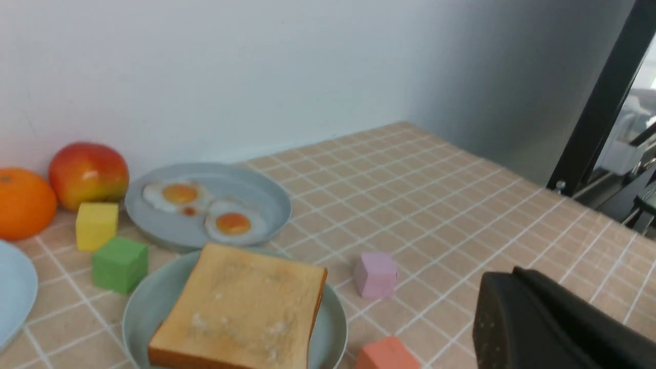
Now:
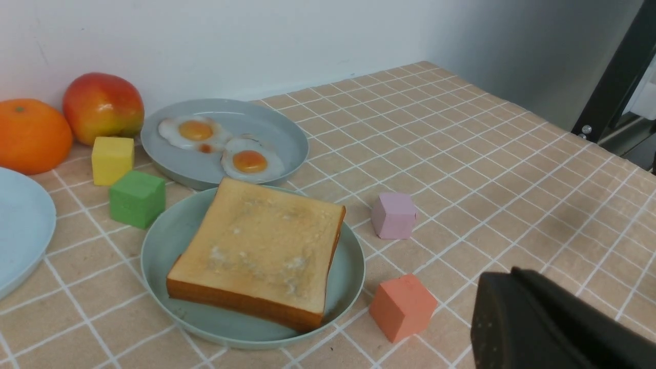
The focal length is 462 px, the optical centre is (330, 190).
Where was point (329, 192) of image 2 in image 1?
[312, 252]
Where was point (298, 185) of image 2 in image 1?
[281, 245]
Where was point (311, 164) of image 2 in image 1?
[294, 224]
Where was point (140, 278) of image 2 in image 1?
[121, 345]
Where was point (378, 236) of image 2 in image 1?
[360, 295]
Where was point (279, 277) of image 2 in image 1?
[261, 343]
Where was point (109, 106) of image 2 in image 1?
[95, 174]
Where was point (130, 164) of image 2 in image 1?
[114, 230]
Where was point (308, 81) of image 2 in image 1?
[291, 142]
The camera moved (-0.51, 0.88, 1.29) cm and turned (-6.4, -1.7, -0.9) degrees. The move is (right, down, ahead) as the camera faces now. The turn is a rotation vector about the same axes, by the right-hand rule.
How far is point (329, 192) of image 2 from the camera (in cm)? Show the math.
Same point in image 1: (312, 252)
Lens distortion: small
Without the rotation = (312, 252) rotated by (6.4, 1.7, 0.9) degrees = (325, 200)
Parallax in y = 200 − 192 = 8 px, too small to triangulate
Depth ≈ 52.2 cm
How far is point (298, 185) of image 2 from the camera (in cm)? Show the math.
Same point in image 1: (281, 245)
Lens distortion: small
Without the rotation = (281, 245) rotated by (6.4, 1.7, 0.9) degrees = (295, 192)
Parallax in y = 192 − 185 = 7 px, too small to triangulate
Depth ≈ 52.1 cm
